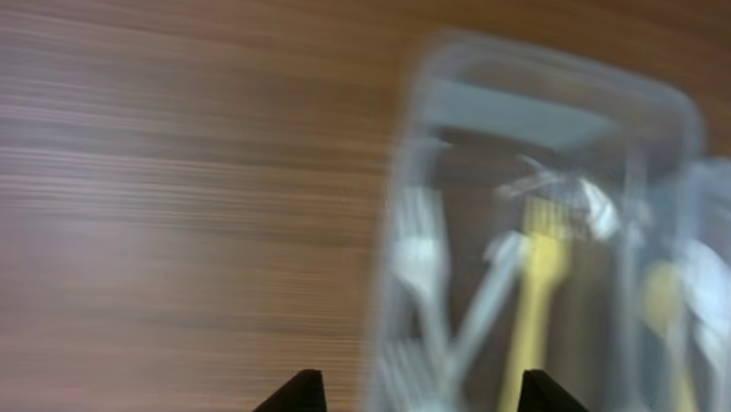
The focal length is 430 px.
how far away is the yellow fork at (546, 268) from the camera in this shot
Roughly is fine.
0.28 metres
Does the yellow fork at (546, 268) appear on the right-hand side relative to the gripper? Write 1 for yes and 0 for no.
1
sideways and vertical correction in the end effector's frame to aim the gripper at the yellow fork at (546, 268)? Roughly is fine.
0.08 metres to the right, 0.07 metres down
